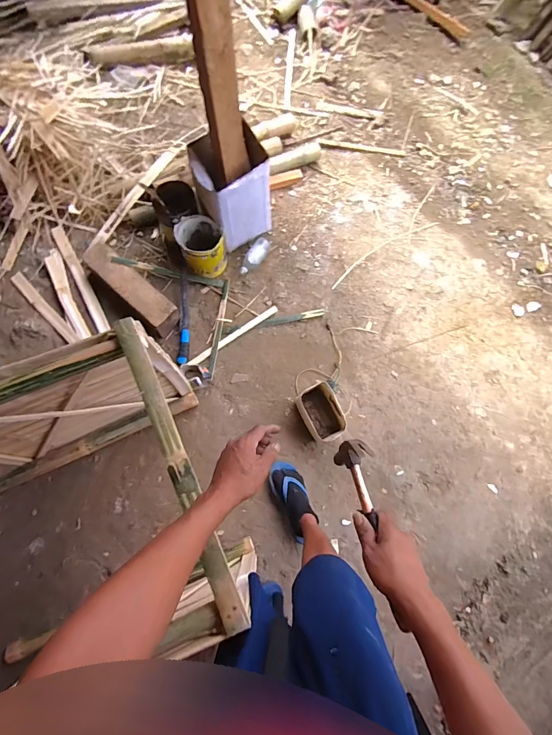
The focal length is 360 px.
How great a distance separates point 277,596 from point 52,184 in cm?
177.6

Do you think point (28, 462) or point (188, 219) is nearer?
point (28, 462)

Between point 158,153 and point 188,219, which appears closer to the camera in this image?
point 188,219

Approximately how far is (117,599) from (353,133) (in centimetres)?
210.4

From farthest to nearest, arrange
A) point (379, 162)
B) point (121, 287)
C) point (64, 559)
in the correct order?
point (379, 162) > point (121, 287) > point (64, 559)

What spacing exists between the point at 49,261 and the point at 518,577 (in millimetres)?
2126

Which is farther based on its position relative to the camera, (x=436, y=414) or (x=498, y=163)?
(x=498, y=163)

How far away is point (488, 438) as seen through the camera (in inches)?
54.11

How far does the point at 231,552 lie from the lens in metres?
1.16

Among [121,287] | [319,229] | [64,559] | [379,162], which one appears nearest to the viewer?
[64,559]

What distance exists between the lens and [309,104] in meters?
1.85

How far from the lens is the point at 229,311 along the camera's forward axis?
4.715ft

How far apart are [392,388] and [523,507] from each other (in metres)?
0.65

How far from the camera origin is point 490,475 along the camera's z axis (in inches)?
52.79

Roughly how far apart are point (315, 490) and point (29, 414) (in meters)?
0.92

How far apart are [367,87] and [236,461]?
7.261 feet

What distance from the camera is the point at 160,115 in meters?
1.79

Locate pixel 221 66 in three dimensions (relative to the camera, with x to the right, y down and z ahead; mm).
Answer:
(-141, -773, 921)

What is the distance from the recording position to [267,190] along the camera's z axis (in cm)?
130.2

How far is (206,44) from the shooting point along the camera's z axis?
2.804ft

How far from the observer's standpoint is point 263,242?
151.9cm

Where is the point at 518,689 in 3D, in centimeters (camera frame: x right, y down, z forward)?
(76.1, 101.0, 112.6)

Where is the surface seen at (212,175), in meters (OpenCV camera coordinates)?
(-0.215, -0.649, 1.216)
